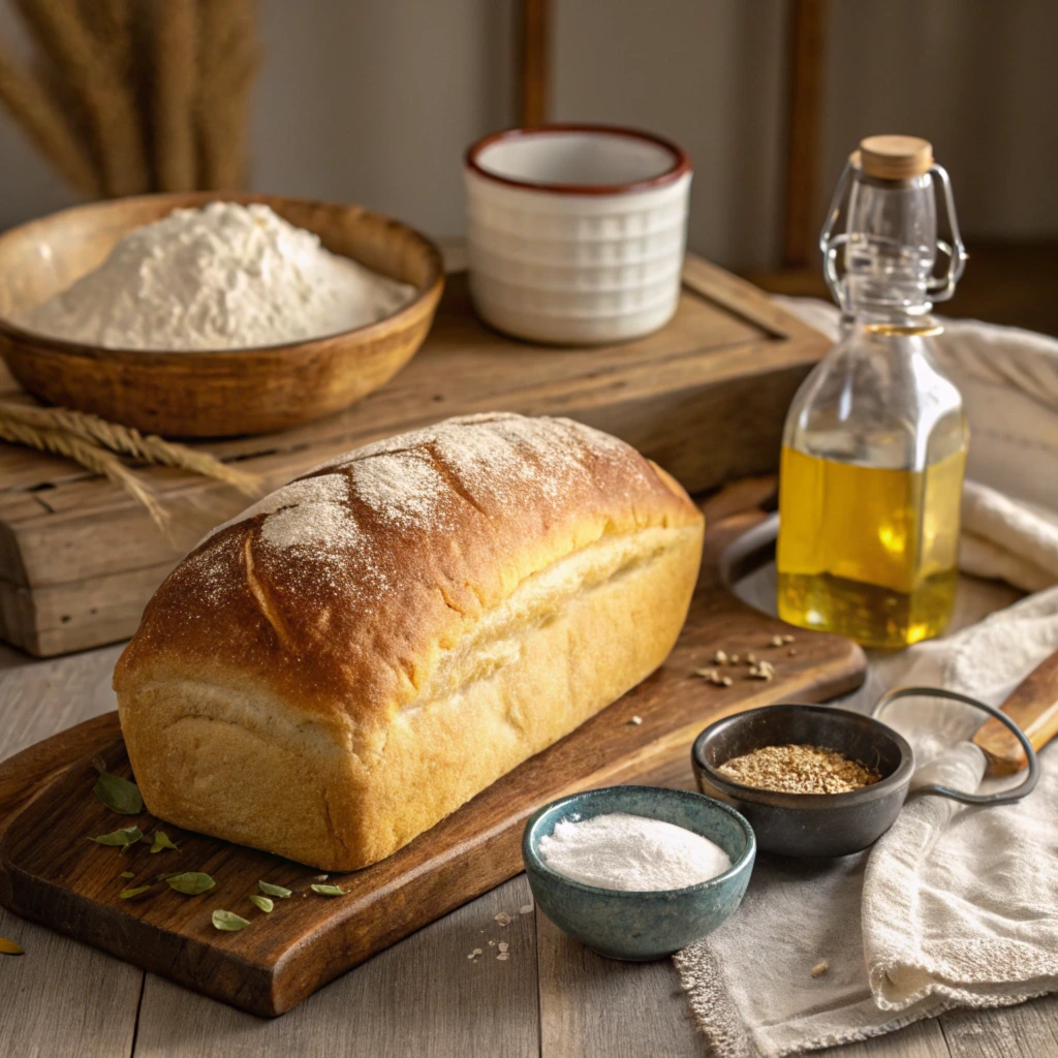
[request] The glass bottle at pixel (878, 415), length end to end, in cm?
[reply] Probably 21.4 centimeters.
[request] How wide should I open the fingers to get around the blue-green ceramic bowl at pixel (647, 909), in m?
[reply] It measures about 0.075 meters.
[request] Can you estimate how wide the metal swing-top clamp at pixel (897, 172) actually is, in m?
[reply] It's about 0.054 meters across.
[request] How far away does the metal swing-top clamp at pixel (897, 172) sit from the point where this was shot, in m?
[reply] About 0.939 meters.
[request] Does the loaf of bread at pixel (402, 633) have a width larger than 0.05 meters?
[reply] Yes
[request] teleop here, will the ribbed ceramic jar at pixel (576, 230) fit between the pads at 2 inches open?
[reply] No
